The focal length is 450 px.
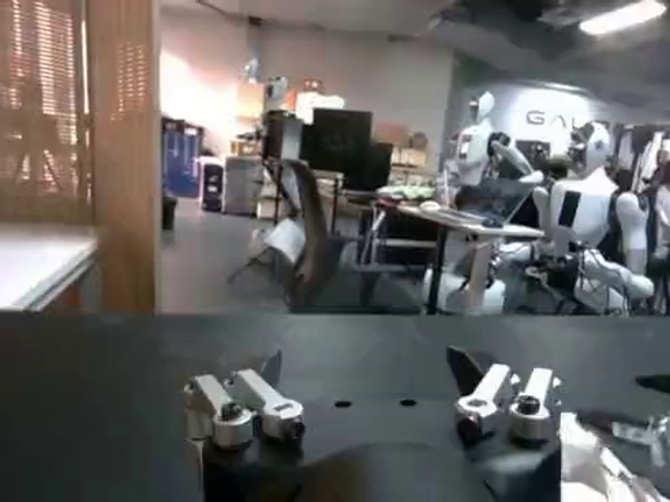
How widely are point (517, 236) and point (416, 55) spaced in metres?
4.545

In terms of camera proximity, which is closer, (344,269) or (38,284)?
(38,284)

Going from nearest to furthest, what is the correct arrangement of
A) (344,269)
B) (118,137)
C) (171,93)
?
(118,137) < (344,269) < (171,93)

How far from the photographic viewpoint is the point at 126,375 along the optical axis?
448 mm

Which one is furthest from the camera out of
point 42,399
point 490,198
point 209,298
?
point 209,298

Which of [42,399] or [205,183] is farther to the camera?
[205,183]

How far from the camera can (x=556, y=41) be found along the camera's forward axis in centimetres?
550.3

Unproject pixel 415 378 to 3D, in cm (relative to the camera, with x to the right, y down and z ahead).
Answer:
(8.7, 13.7, 48.2)

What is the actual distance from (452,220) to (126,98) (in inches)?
53.06

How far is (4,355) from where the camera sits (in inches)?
18.38

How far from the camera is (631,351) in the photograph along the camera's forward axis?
1.948 ft

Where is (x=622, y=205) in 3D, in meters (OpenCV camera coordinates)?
(1.182, -0.188, 1.808)

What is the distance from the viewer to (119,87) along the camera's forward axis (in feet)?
3.471

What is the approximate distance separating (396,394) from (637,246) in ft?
5.638

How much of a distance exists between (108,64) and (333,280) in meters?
1.021

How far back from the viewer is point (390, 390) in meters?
0.456

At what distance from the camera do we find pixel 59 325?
1.786 feet

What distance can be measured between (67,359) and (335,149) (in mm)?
2157

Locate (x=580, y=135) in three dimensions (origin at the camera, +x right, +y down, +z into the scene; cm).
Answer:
(112.4, -52.8, 202.2)

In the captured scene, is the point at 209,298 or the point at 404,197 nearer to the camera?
the point at 404,197

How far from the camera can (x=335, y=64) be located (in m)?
5.666

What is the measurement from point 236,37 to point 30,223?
16.944ft

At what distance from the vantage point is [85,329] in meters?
0.538
